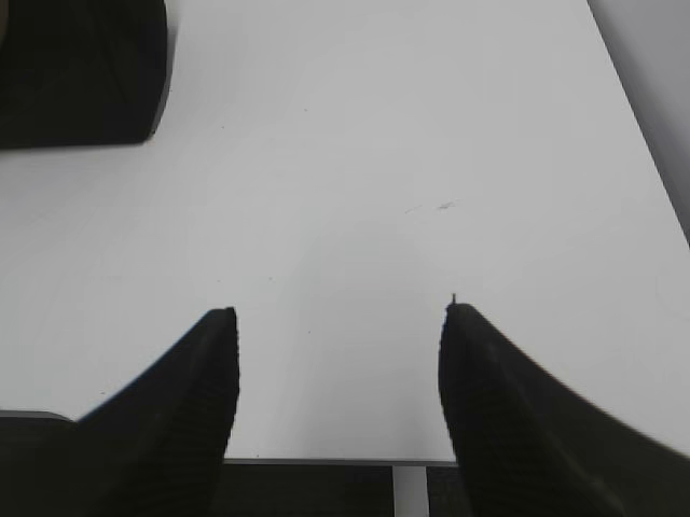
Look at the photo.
To get the bag seen at (76, 75) straight ahead of the gripper, up or down in its camera view?
(A) up
(B) down
(A) up
The bag seen at (76, 75) — how far ahead of the fingertips along the approach axis?
(A) 30.4 cm
(B) 20.9 cm
(A) 30.4 cm
Can you confirm the bag seen at (76, 75) lies to the right of the end effector?
(A) Yes
(B) No
(B) No
